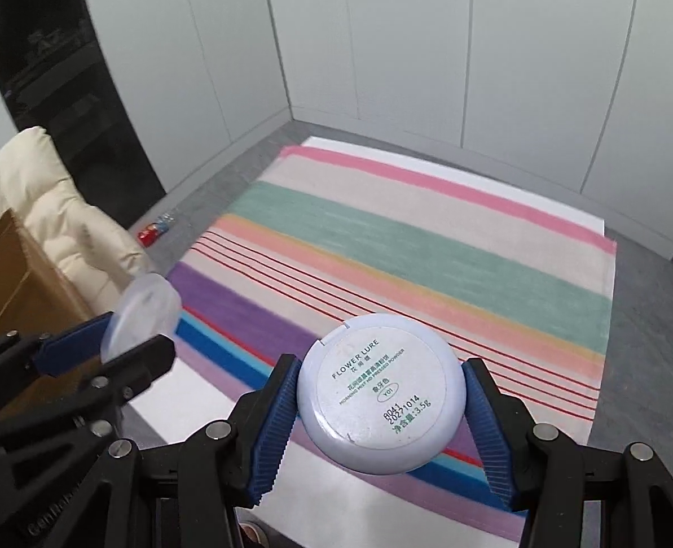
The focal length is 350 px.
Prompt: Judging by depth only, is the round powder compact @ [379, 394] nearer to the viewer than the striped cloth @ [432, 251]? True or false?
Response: true

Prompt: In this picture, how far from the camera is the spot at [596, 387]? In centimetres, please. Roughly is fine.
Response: 28 cm

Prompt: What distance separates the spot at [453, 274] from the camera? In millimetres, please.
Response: 401 mm

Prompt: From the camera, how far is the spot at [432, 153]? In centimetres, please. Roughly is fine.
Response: 129 cm

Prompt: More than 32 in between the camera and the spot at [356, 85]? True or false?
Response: true

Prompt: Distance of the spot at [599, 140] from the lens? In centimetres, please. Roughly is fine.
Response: 78 cm

